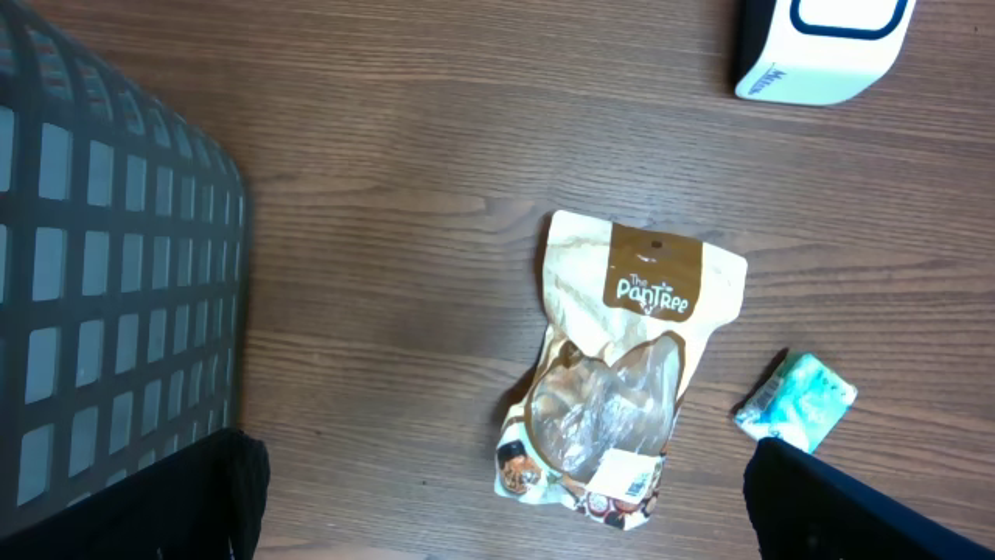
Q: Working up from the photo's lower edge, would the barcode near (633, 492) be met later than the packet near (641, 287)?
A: no
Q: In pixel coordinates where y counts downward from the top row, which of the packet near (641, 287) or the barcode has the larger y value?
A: the barcode
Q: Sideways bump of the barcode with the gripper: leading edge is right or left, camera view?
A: right
